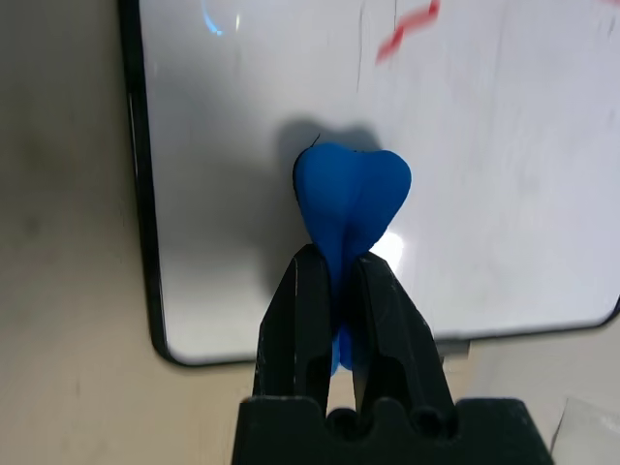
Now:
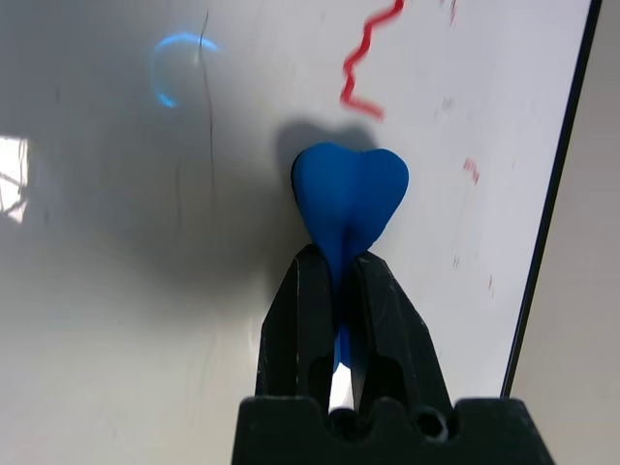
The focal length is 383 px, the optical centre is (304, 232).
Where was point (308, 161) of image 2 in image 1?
on the gripper
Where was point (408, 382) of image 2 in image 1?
on the gripper
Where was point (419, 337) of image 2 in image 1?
on the gripper
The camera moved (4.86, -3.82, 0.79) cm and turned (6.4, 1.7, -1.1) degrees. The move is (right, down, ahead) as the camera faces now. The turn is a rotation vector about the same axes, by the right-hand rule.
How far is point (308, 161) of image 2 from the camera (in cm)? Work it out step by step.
In image 1: it moves with the camera, so can't triangulate
Depth ≈ 11.6 cm
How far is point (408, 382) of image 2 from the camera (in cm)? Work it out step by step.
In image 1: it moves with the camera, so can't triangulate
Depth ≈ 7.2 cm
